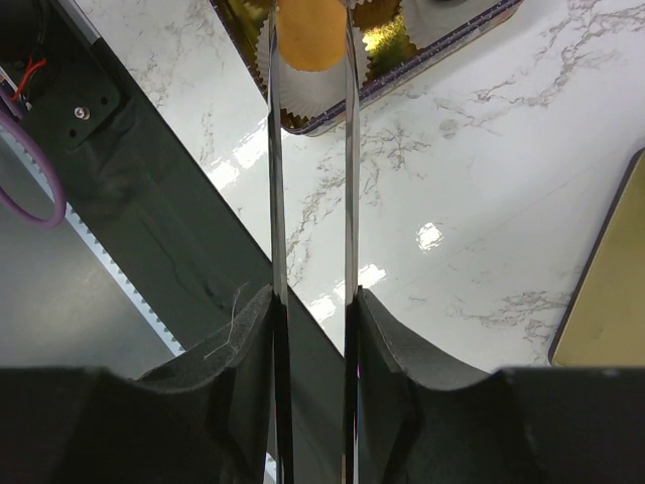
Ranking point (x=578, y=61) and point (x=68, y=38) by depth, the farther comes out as point (x=68, y=38).
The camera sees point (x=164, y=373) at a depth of 3 in.
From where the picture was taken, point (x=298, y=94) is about 10 in away.
